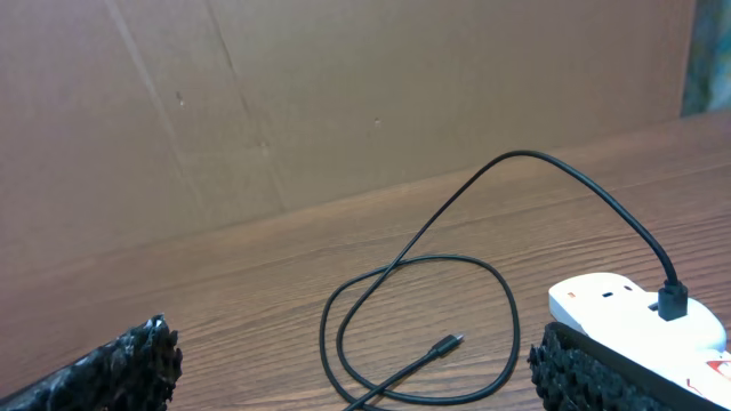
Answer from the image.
Approach-axis distance from fingertips to the black plug seen at (x=674, y=292), please. Report lengths in millimetres. Just the number.
=> 97
Based on this wrist cam shot, is the black plug seen at (x=674, y=292) left of where the TCP is now? Return a boolean.
=> False
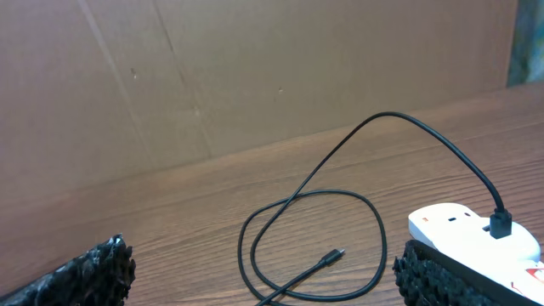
Approach-axis distance from fingertips to the black plug seen at (x=501, y=218), please. Report lengths in millimetres. Just the number.
=> 97
Based on this wrist cam shot, is the black plug seen at (x=501, y=218) left of where the TCP is now? Return a boolean.
=> False
